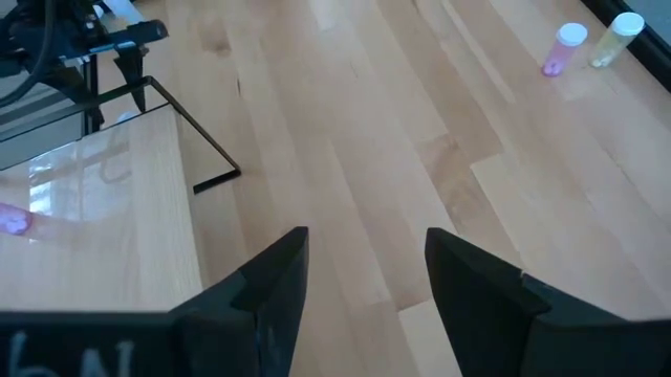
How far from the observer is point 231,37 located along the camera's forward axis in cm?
54.7

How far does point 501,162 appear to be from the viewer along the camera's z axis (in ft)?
1.275

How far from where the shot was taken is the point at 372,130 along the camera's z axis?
0.435 m

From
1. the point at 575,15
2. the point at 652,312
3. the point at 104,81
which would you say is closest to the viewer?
the point at 652,312

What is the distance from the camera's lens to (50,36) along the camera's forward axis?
0.316m

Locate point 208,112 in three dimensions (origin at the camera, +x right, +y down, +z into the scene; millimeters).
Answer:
(-184, -109, 496)

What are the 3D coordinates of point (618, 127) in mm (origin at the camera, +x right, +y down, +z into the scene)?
(325, -67, 379)

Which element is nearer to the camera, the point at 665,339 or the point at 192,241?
the point at 665,339

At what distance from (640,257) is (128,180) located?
49.0cm

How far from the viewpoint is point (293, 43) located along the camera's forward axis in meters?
0.517

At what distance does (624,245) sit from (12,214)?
570 millimetres

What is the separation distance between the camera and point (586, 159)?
0.372m

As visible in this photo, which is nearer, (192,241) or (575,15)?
(192,241)

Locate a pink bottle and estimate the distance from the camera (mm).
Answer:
(563,47), 375 mm

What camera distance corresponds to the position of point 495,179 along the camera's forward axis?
1.255 feet

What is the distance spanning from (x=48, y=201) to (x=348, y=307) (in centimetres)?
30.4

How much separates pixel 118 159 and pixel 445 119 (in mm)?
362

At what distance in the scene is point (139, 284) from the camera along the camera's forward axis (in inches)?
10.01
